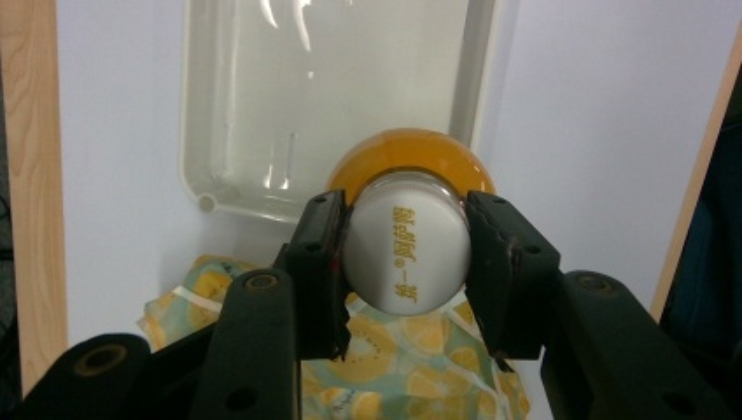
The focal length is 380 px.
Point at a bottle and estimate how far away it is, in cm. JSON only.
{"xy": [410, 279], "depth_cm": 9.3}
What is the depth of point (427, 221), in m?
0.090
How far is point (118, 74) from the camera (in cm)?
30.4
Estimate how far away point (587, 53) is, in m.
0.260
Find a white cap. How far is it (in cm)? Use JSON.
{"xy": [408, 247], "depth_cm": 9.1}
